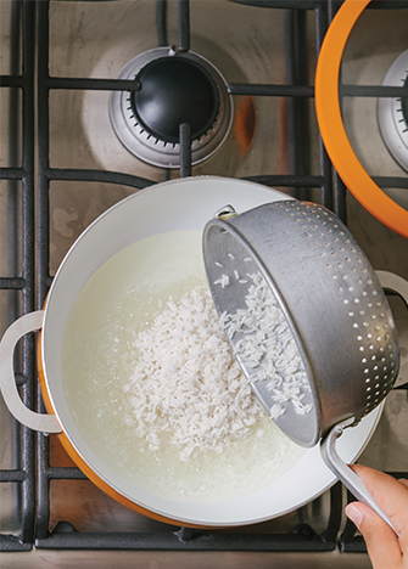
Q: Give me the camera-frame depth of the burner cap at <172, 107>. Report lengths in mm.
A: Depth: 637 mm.
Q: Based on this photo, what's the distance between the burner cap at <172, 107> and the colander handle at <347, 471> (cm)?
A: Roughly 31.4 cm in a straight line.
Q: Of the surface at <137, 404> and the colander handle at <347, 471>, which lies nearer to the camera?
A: Going with the colander handle at <347, 471>.
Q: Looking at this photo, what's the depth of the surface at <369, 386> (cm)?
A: It's roughly 53.5 cm from the lens.
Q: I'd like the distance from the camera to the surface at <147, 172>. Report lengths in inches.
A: About 26.6 in.
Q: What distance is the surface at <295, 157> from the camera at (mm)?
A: Close to 691 mm.
